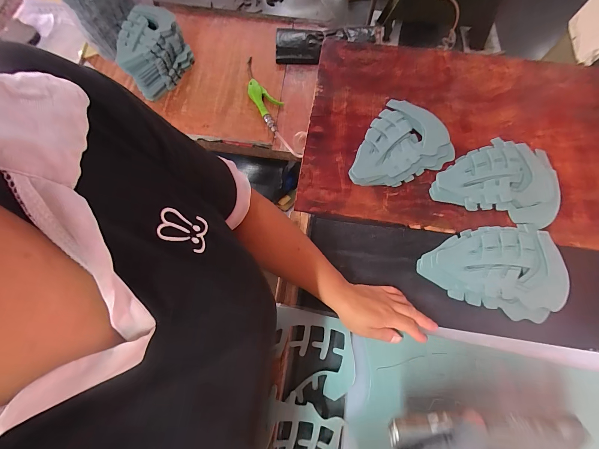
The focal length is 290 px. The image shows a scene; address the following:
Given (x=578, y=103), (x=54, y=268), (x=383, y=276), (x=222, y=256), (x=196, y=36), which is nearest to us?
(x=54, y=268)

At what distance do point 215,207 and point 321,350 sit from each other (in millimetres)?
272

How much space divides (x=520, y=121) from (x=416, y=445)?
602 mm

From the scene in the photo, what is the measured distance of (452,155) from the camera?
559 mm

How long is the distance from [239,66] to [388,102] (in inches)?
20.67

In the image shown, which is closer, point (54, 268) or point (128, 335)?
point (54, 268)

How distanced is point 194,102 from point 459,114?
72.0 cm

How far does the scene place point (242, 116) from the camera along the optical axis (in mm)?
845

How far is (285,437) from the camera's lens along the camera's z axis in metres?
0.38

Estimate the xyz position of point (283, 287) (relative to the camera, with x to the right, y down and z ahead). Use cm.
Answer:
(-2.4, 9.7, 45.3)

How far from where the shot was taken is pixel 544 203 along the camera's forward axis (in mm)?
505

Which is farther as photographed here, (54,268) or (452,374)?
(452,374)

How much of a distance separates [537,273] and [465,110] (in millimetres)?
339

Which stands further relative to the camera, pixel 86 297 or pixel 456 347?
pixel 456 347

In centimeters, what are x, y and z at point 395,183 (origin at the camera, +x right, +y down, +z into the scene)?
(17.5, -7.4, 53.3)

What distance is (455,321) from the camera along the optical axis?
1.515ft

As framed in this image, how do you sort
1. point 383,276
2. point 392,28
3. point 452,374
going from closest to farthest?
1. point 452,374
2. point 383,276
3. point 392,28

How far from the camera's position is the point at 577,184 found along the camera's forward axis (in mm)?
533

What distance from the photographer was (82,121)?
16.4 cm

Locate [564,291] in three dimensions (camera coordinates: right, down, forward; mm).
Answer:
(408, 103, 450)

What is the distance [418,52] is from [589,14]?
412mm

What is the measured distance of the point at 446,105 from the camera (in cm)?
60.2

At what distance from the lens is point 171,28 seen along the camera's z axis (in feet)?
2.52
